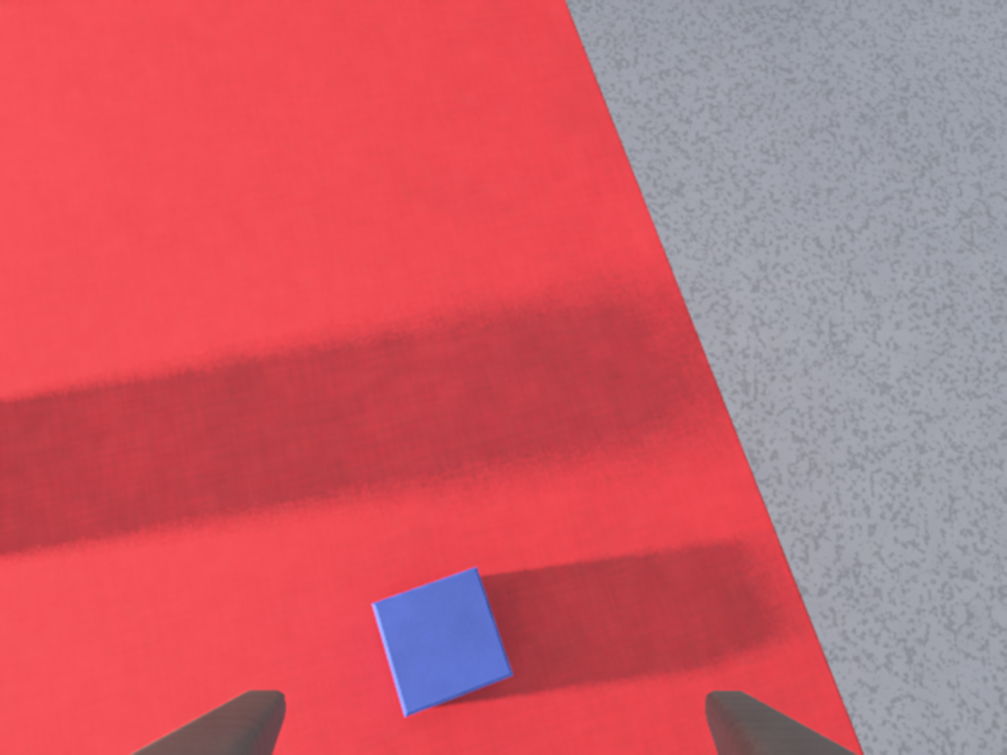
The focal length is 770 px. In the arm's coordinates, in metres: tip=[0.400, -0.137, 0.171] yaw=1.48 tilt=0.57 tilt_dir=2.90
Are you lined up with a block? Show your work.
Block: pixel (441, 640)
Spot straight below the gripper: (448, 680)
Error right in the picture ≈ -0.003 m
Error up in the picture ≈ 0.014 m
Picture right, in the arm's axes = (cos(yaw), sin(yaw)) = (cos(1.48), sin(1.48)) = (0.091, 0.996)
Picture up, in the arm's axes = (-sin(yaw), cos(yaw)) = (-0.996, 0.091)
Move = error right × picture right + error up × picture up = -0.003 × (0.091, 0.996) + 0.014 × (-0.996, 0.091) = (-0.014, -0.002) m
New position = tip + move = (0.400, -0.137) + (-0.014, -0.002) = (0.386, -0.139) m
Distance to move = √((-0.014)² + (-0.002)²) = 0.014 m
Lined up (within 0.02 m)? 0.014 < 0.02, so yes
